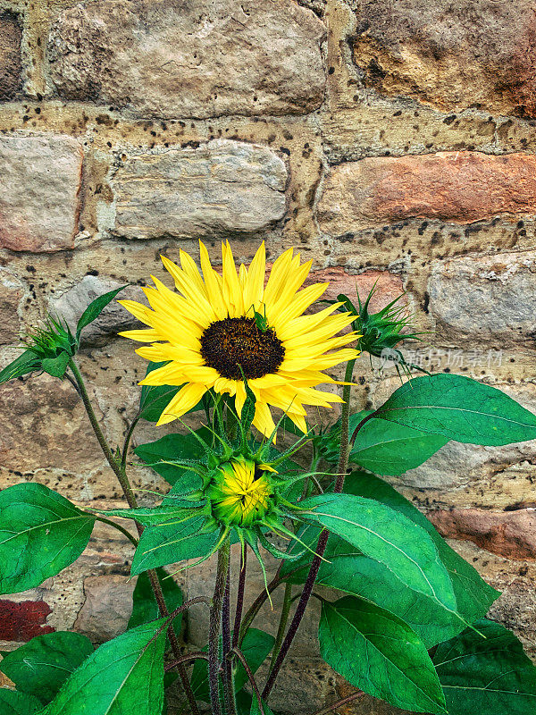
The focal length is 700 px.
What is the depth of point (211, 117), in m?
0.882
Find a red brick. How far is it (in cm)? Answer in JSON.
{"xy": [358, 285], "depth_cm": 92.5}
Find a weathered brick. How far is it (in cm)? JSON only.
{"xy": [198, 191], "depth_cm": 89.1}
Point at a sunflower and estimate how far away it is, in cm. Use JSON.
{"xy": [242, 335], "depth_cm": 78.6}
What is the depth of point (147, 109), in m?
0.877
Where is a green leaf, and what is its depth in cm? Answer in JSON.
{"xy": [387, 583], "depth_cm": 75.3}
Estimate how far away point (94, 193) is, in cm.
90.2
